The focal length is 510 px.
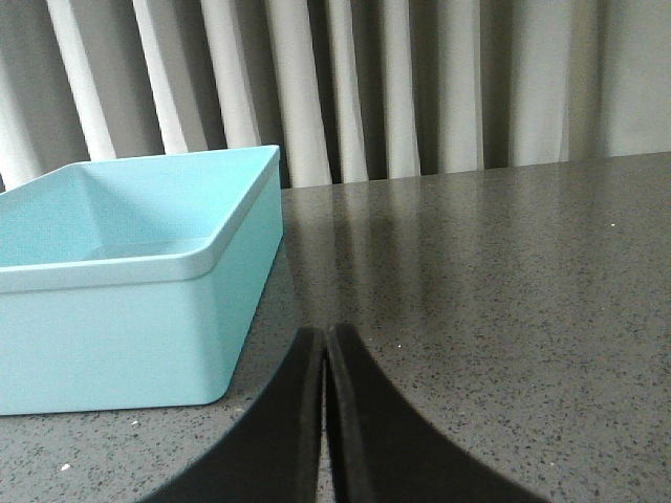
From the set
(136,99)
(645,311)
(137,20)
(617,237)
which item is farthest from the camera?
(136,99)

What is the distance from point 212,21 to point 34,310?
0.545 meters

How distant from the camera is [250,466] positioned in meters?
0.065

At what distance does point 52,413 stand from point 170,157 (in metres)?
0.311

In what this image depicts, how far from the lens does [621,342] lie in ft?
1.108

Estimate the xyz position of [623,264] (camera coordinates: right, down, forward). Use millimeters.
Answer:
(242, 31, 437)

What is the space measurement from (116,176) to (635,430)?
53.0 cm

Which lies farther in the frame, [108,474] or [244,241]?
[244,241]

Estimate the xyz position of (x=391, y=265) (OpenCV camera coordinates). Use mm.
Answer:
(52, 35, 486)

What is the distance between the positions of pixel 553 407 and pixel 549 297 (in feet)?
0.421

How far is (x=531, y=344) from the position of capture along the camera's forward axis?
0.346 metres

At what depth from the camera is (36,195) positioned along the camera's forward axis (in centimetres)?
50.7

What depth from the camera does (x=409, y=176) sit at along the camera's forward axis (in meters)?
0.781

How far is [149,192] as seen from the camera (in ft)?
1.912

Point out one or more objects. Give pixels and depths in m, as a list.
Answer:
- blue box (137,315): 0.293 m

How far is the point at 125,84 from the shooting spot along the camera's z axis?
77.4cm

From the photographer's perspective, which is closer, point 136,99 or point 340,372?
point 340,372

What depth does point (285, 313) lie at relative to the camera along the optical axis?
421 mm
